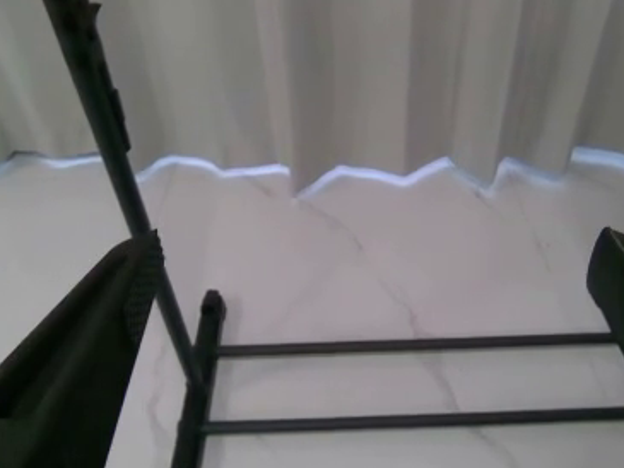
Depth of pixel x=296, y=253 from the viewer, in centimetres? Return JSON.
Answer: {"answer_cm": 113.7}
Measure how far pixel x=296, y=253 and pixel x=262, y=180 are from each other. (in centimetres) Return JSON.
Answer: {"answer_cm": 27.4}
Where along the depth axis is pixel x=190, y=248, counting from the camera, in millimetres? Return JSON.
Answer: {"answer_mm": 1169}
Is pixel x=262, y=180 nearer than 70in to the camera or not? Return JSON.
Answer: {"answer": true}
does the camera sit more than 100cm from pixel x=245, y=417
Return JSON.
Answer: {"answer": false}
